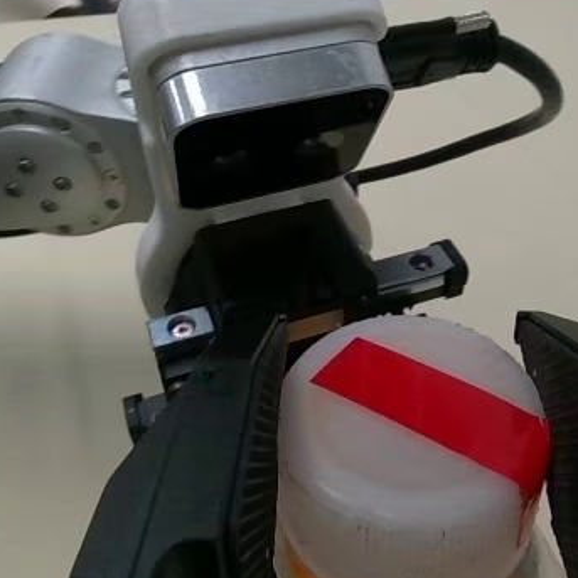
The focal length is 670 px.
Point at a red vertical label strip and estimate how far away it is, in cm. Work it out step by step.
Location: (469, 422)
Edges: (340, 352), (546, 466)
Span in pixels = √((546 - 340)² + (466 - 352)²) = 235 px
True span ≈ 3.2 cm
Distance from the camera = focal length × true span / span in pixels = 670 × 3.2 / 235 = 9.1 cm
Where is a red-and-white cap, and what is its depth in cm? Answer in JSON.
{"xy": [417, 432], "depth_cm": 8.5}
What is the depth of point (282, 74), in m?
0.11
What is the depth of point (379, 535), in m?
0.08
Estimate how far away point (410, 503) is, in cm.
7.9
